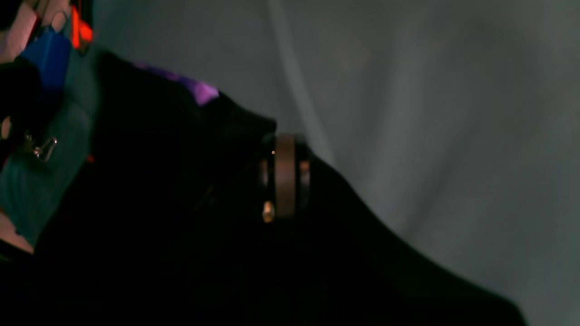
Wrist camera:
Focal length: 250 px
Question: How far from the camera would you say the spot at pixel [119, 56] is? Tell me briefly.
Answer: Roughly 29.7 centimetres from the viewpoint.

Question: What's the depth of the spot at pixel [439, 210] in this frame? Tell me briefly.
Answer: Estimated at 13.3 centimetres.

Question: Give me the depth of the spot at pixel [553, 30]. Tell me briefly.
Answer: About 12.3 centimetres from the camera.

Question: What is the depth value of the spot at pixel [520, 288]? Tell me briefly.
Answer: The camera is 11.6 centimetres from the spot at pixel [520, 288].

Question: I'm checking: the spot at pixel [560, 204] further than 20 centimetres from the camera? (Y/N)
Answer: N.

